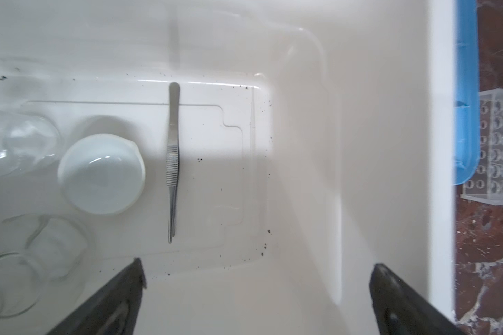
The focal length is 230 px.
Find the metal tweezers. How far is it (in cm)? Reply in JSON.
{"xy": [173, 161], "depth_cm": 23.3}
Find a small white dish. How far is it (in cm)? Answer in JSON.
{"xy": [101, 178], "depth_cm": 21.5}
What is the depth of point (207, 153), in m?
0.240
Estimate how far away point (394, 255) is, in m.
0.106
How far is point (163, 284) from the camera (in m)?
0.231
